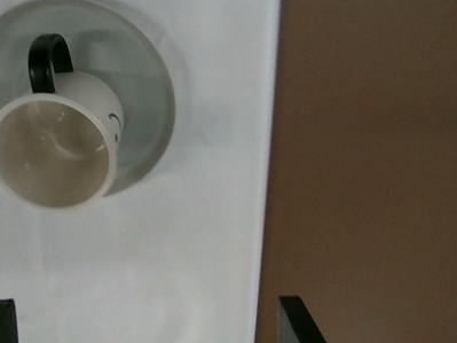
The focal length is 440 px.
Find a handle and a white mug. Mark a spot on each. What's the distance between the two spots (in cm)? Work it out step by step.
Handle: at (48, 51), depth ≈ 31.2 cm
White mug: at (53, 139), depth ≈ 38.7 cm
Difference across the image ≈ 6.4 cm
Depth difference = 38.7 − 31.2 = 7.5 cm
Straight-line distance = √(difference across the image² + depth difference²) = √(6.4² + 7.5²) = 9.9 cm
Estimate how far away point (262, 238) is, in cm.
44.6
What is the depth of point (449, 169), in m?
0.41
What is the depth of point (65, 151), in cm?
39.1
